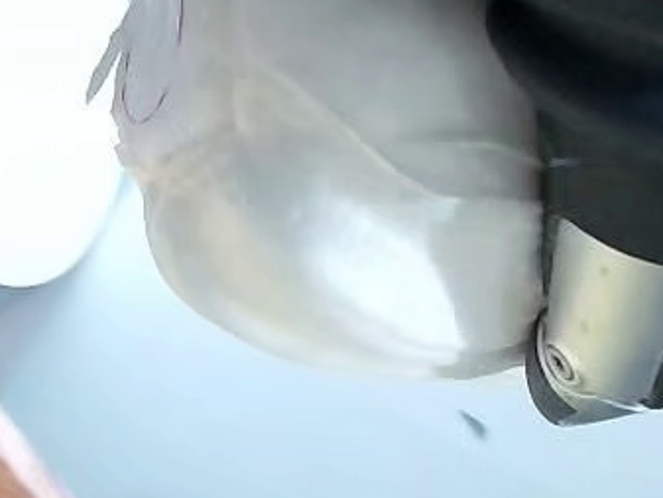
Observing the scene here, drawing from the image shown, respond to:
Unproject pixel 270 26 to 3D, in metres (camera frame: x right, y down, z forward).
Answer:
(-0.009, -0.033, 0.086)

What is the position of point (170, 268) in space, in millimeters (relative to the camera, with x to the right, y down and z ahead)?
(-28, 3, 104)

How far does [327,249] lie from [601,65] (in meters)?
0.046

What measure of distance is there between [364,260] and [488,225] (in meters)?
0.019

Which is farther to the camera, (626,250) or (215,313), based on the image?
(215,313)

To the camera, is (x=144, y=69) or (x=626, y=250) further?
(x=144, y=69)

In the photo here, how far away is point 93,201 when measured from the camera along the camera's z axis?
97.6 centimetres

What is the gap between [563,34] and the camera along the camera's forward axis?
0.060m

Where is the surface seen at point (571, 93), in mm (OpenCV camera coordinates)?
(25, -16, 60)

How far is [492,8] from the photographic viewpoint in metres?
0.071

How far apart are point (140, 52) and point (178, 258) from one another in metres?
0.039

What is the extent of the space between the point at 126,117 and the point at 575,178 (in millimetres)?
79

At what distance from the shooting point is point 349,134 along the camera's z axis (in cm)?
8.3

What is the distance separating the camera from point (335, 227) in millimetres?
88

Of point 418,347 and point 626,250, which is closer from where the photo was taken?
point 626,250

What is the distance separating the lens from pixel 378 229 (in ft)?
0.290

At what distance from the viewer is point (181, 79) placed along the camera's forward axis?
0.098 metres

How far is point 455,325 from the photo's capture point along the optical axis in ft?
0.322

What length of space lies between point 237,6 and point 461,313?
0.197 feet

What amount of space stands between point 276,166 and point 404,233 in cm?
2.2

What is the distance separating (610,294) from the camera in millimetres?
78
